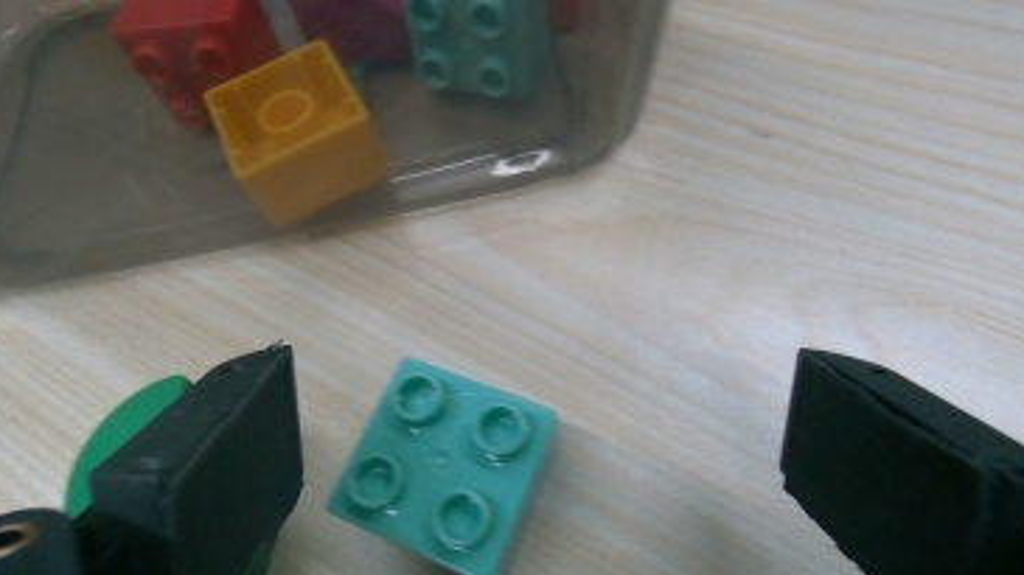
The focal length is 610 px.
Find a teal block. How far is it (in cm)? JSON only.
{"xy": [441, 478], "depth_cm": 10.5}
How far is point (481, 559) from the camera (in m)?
0.100
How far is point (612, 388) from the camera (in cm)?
12.9
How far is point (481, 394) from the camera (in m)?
0.111
